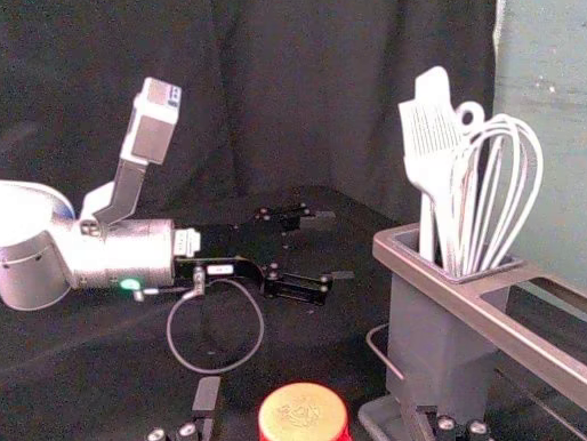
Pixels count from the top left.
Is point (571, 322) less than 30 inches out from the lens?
Yep

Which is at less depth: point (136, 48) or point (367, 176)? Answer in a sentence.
Weighing point (136, 48) against point (367, 176) for camera distance, the nearer is point (136, 48).

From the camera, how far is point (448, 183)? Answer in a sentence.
From the lens, point (448, 183) is about 9.9 inches away.

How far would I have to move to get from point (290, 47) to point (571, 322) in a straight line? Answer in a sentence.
In the real scene, point (290, 47) and point (571, 322) are separated by 22.9 inches, point to point.

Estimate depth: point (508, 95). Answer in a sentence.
In this image, the depth of point (508, 95) is roughly 32.4 inches.

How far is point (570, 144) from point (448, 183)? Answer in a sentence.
From point (570, 144) to point (448, 183) it is 24.3 inches.

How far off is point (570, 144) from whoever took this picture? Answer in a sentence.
From the viewpoint of this photo, point (570, 144) is 29.1 inches away.

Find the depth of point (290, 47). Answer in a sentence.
Measured from the camera, point (290, 47) is 30.3 inches away.

